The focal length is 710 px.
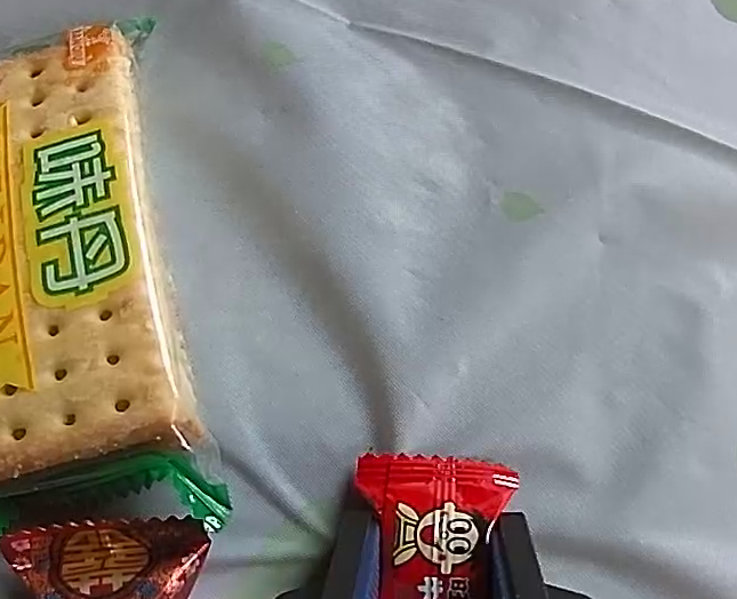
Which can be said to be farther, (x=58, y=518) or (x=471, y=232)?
(x=471, y=232)

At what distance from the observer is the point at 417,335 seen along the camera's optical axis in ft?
0.441

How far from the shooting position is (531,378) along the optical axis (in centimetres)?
13.3

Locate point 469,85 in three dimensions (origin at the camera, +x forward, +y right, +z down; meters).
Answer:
(0.154, 0.022, -0.049)

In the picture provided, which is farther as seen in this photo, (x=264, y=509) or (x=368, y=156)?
(x=368, y=156)

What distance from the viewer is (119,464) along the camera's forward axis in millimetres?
107

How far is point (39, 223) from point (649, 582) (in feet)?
0.437

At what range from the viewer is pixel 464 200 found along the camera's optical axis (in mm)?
144

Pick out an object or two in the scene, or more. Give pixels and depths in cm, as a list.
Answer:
- long red packet (115, 598): 10.1 cm
- small red candy (434, 496): 11.8 cm
- yellow-and-green cracker packet (47, 279): 11.3 cm
- pale cloth (619, 118): 15.5 cm

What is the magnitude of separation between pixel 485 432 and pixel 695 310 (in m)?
0.055

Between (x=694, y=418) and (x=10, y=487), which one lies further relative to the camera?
(x=694, y=418)

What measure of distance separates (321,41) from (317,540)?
10.7cm

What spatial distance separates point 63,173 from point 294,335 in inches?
2.11

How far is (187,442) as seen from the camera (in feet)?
0.355

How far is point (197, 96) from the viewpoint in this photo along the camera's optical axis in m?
0.147

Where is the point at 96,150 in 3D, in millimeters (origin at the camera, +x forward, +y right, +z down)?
(122, -51, -28)

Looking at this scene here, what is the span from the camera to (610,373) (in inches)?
5.31

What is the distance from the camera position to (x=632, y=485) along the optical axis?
12.8 cm
